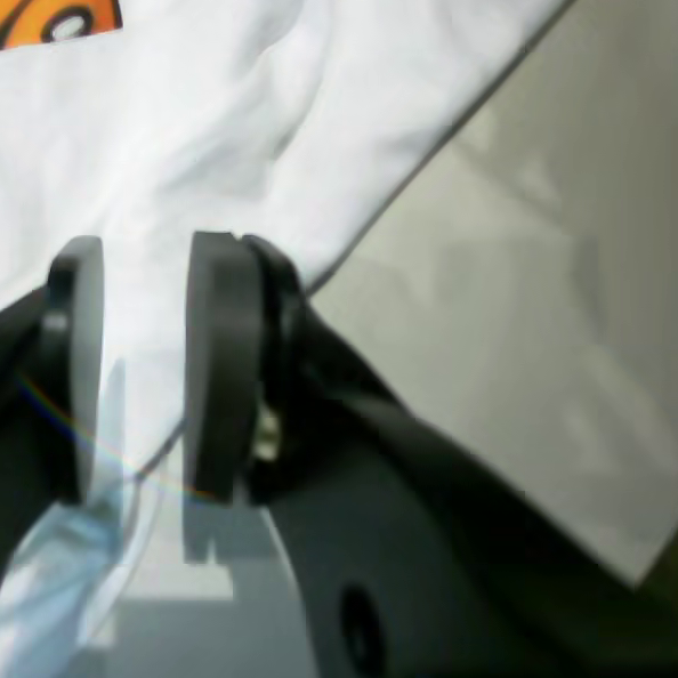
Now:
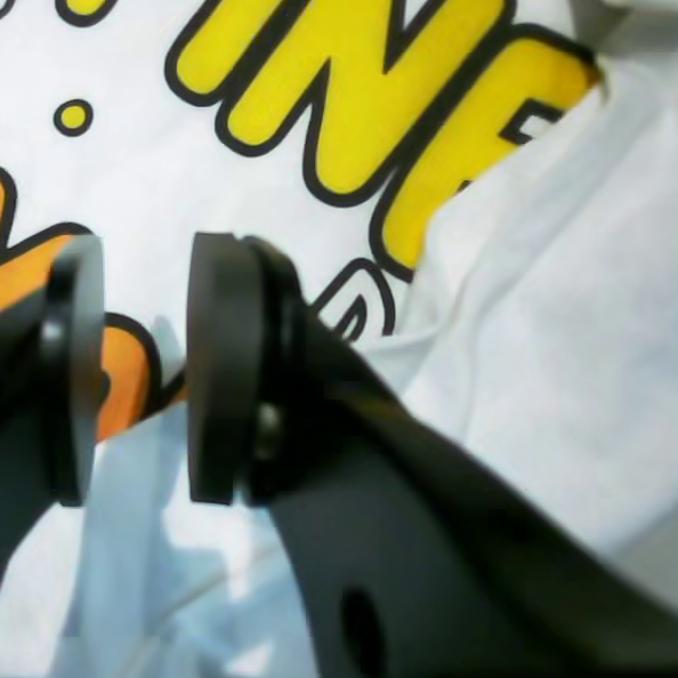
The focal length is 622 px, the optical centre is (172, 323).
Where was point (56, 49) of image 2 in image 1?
out of view
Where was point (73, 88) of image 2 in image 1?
out of view
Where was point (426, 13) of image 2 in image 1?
out of view
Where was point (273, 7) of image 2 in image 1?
out of view
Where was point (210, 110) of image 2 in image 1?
out of view
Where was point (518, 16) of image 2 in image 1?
out of view
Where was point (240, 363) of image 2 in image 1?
on the gripper
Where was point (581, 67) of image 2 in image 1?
out of view
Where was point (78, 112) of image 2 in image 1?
out of view
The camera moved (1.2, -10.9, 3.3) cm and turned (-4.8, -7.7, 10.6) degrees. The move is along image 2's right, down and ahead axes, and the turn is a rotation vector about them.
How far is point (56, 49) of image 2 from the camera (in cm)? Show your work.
In image 1: out of view, so can't triangulate
Depth ≈ 13.5 cm
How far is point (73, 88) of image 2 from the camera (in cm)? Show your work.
In image 1: out of view, so can't triangulate
Depth ≈ 13.4 cm
